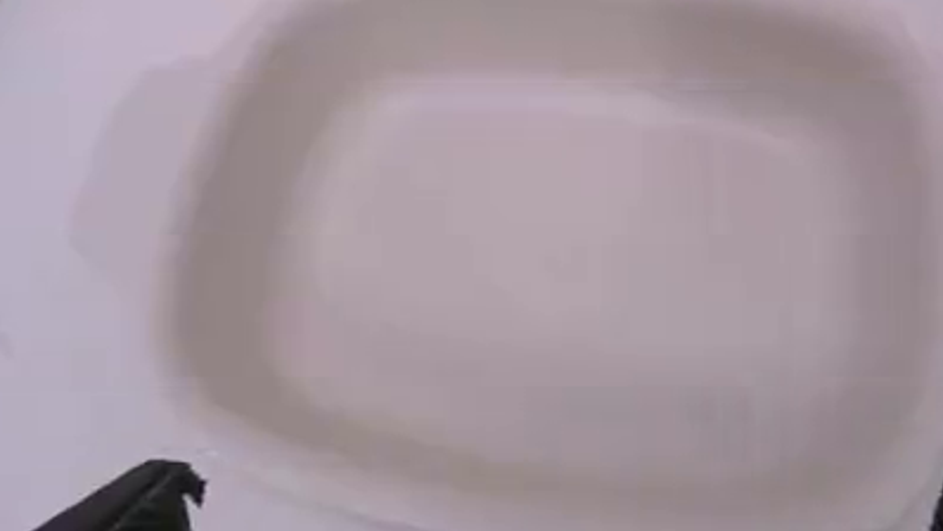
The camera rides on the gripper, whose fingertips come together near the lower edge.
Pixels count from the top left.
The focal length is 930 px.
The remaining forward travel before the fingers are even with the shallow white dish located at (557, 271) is 15 centimeters.
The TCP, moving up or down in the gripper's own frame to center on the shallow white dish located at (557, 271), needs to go 6 centimeters down.
